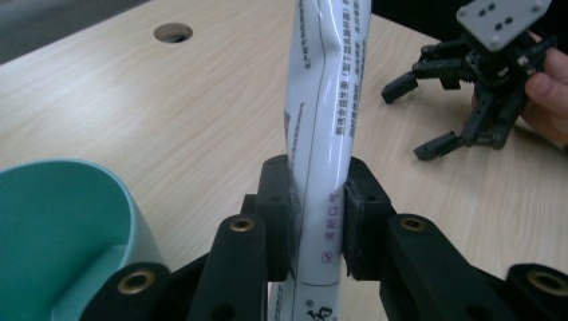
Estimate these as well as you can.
- lens-to-spot at [284, 27] distance (cm): 42.4
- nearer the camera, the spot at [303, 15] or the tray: no tray in this image
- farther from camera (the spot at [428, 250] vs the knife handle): no knife handle in view
- spatial distance the spot at [150, 149] to the spot at [220, 99] (cm): 9.3
- white tube in view: Y
- est. distance the teal cup at [59, 234] to the spot at [260, 100] (cm): 21.9
